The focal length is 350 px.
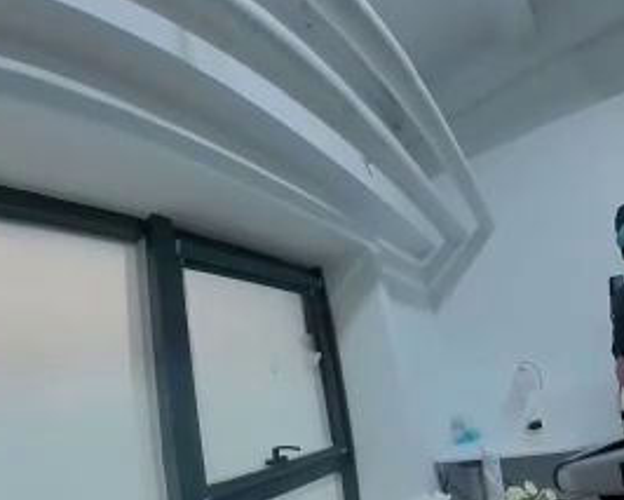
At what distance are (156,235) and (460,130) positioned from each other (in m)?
2.391

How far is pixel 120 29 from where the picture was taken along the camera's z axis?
0.727 m

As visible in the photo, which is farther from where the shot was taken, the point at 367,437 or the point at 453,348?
the point at 453,348

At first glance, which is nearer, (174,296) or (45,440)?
(45,440)

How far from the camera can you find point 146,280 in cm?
97.1

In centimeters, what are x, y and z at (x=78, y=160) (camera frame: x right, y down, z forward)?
(-53.0, -24.4, 74.1)

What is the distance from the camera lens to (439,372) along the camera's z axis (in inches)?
85.18

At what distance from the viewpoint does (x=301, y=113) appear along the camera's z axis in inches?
51.27

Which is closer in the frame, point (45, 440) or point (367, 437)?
point (45, 440)

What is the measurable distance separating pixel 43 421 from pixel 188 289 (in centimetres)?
60.3

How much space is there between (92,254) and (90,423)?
18.87 inches

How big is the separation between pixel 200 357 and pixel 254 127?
0.752m

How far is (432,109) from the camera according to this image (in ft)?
4.106

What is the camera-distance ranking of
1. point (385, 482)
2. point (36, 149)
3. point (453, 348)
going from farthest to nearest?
point (453, 348) → point (385, 482) → point (36, 149)

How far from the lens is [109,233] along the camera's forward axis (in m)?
0.938

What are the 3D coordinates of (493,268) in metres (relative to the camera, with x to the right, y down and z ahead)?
(1.153, 0.077, 2.302)

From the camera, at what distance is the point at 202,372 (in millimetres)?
993

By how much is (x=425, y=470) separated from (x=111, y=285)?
5.079 ft

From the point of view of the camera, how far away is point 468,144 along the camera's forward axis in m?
2.609

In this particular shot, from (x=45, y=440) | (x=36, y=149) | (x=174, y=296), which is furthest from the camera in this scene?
(x=174, y=296)

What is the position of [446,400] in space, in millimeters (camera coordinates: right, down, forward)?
(883, 880, 2129)

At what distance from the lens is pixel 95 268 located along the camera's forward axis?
86.8 centimetres

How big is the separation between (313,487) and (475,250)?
1.818 metres
